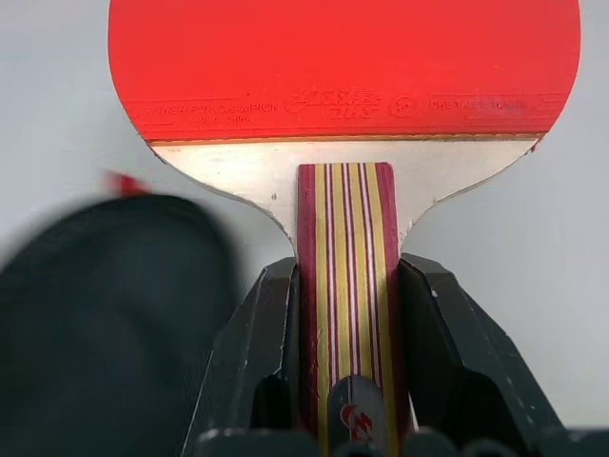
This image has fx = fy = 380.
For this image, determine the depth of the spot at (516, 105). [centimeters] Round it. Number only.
11
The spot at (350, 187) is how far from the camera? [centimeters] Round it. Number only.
10
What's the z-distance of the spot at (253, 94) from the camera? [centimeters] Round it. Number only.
11
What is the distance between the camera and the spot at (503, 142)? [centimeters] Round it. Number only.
11
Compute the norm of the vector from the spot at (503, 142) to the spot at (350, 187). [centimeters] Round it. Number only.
5
